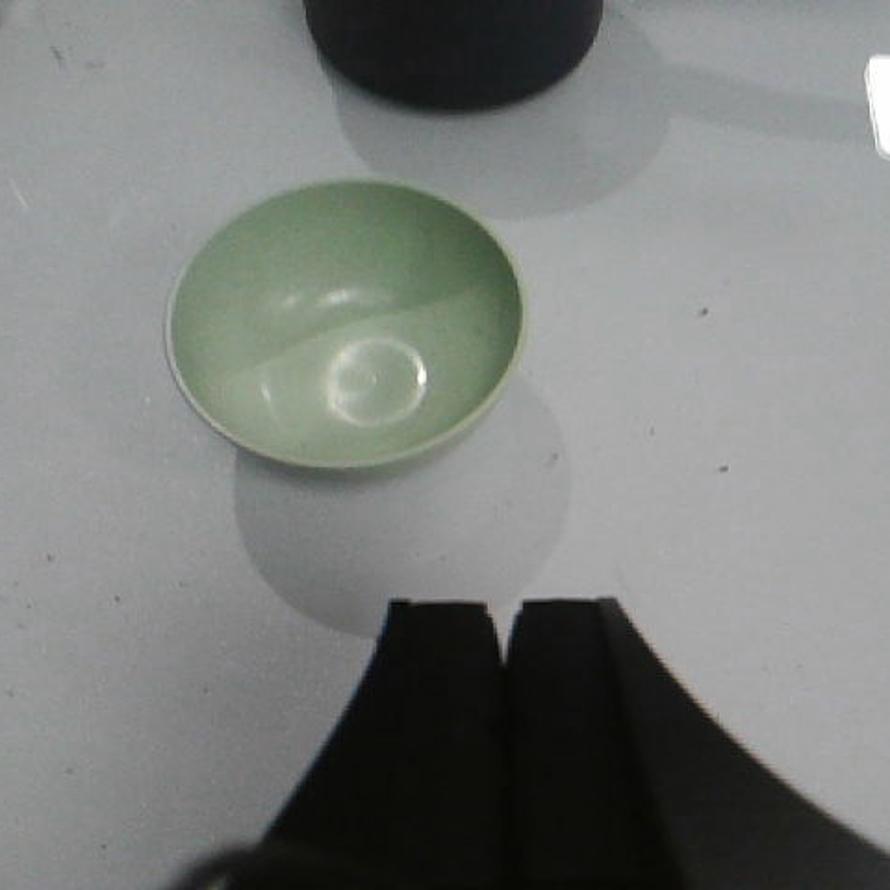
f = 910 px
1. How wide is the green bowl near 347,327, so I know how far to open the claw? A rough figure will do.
14cm
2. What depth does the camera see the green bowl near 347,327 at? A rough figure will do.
41cm
